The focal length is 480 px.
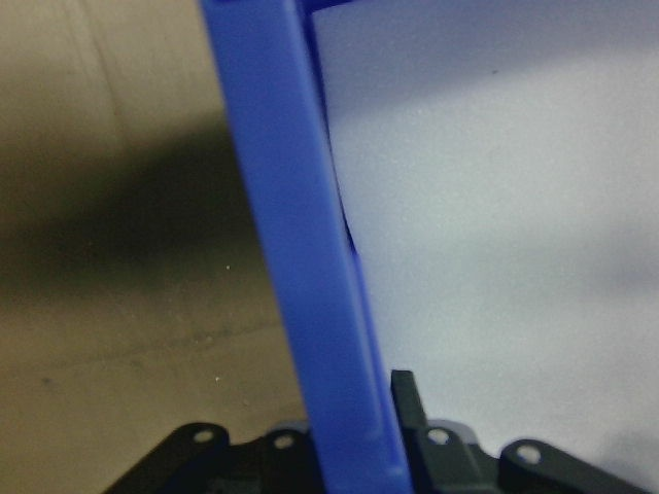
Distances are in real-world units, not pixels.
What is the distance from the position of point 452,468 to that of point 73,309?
24.6 cm

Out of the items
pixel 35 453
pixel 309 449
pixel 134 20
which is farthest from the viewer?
pixel 35 453

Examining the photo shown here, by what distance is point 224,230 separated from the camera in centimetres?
26.7

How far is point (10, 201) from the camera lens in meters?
0.260

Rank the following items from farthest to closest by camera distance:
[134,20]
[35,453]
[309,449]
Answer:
[35,453]
[134,20]
[309,449]

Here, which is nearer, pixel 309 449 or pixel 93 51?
pixel 309 449

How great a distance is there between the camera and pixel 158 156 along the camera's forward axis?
259mm

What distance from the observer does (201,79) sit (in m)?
0.251

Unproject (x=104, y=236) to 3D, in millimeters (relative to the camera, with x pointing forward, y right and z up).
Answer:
(266, -128, 6)

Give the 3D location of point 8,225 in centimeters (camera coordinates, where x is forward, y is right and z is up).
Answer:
(26.3, -18.0, 1.2)

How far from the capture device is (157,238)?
26.7 cm

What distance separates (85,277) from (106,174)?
0.060 meters

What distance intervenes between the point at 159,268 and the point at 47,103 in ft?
0.343

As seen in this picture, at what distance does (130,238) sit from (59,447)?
0.476ft

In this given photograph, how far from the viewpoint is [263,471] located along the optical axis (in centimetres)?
10.1

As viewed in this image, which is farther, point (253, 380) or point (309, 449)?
point (253, 380)

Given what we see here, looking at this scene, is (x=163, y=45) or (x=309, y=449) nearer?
(x=309, y=449)

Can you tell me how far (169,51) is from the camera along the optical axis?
24.9cm

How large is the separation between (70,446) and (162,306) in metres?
0.112

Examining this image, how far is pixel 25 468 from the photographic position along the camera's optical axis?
300mm

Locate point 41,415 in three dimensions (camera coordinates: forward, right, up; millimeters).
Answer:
(290, -178, -103)

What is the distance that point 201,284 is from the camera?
0.899 feet

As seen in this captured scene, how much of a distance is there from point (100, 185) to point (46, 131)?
0.040 meters
